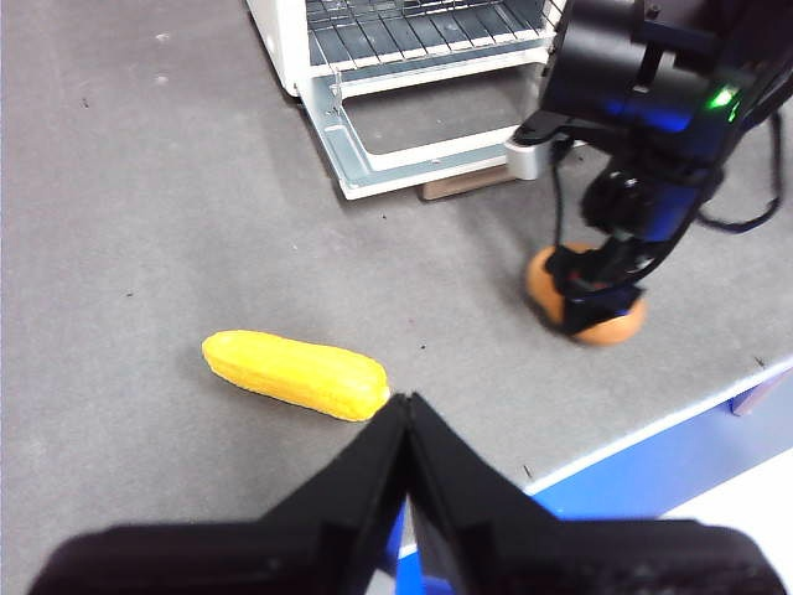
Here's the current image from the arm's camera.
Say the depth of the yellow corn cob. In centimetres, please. 36.6 cm.
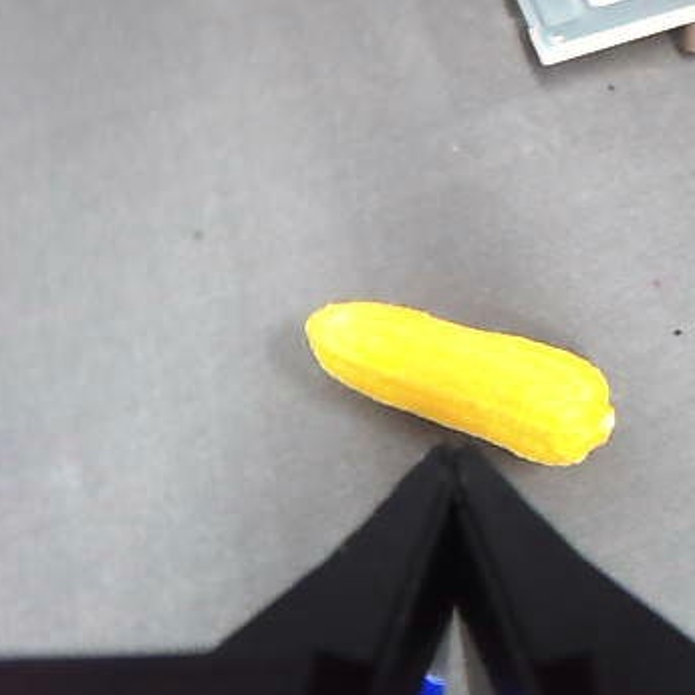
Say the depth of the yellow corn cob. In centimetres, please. 34.6 cm.
